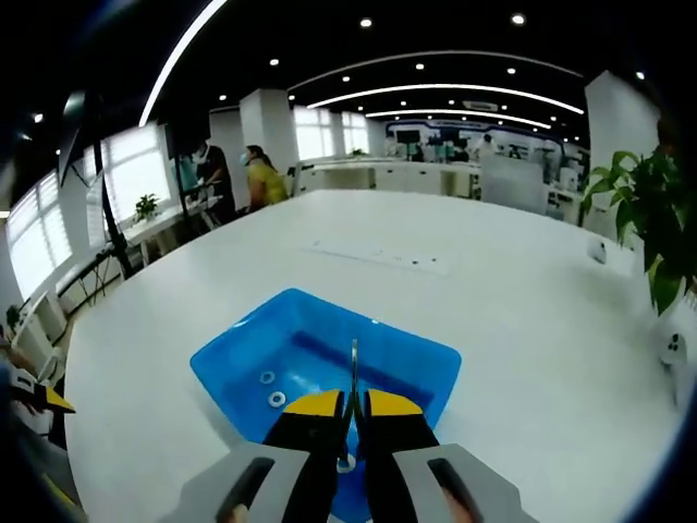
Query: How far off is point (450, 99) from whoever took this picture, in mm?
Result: 3544 mm
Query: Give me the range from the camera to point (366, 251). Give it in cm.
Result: 40.3 cm
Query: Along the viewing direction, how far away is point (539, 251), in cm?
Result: 35.8 cm
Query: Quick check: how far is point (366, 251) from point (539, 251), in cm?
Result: 36.6 cm
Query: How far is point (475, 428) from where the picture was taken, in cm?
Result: 12.8 cm
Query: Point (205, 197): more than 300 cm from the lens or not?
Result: no
